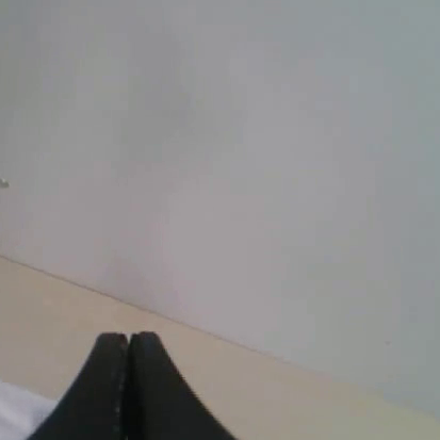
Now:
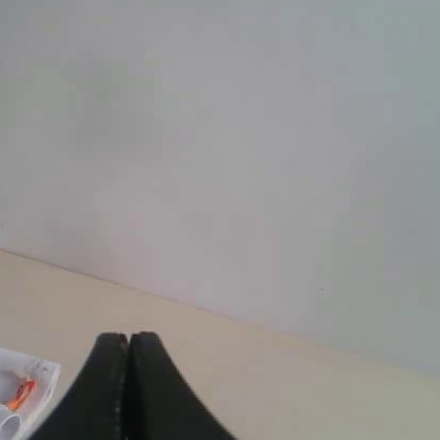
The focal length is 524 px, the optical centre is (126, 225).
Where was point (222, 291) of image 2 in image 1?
[276, 337]
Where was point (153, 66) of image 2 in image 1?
[212, 102]
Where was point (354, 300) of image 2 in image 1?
[425, 361]
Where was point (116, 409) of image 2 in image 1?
on the gripper
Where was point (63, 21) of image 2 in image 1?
[119, 53]
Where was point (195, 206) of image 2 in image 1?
[251, 248]
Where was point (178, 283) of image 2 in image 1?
[229, 325]
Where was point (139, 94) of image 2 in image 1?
[195, 130]
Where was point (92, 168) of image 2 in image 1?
[143, 202]
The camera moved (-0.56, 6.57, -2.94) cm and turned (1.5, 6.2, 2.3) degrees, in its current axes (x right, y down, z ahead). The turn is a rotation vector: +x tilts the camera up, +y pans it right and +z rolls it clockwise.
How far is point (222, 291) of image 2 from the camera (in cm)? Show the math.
Match in image 1: (276, 337)
Lens distortion: small
With the camera's turn undone = (276, 337) rotated by (-1.5, -6.2, -2.3) degrees = (221, 344)
Parallax in y = 344 - 291 = 53 px
Pixels from centre = 344 - 225 = 119 px
Depth = (focal length * move down - pixels from centre * move ahead) / parallax = (524 * 6.57 - 119 * (-2.94)) / 53 = (3442.68 - (-349.86)) / 53 = 3792.54 / 53 = 71.6 cm
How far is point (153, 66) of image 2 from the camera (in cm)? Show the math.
Match in image 1: (212, 102)
Lens distortion: small
With the camera's turn undone = (212, 102) rotated by (-1.5, -6.2, -2.3) degrees = (150, 116)
Parallax in y = 116 - 66 = 50 px
Pixels from centre = 116 - 225 = -109 px
Depth = (focal length * move down - pixels from centre * move ahead) / parallax = (524 * 6.57 - (-109) * (-2.94)) / 50 = (3442.68 - 320.46) / 50 = 3122.22 / 50 = 62.4 cm
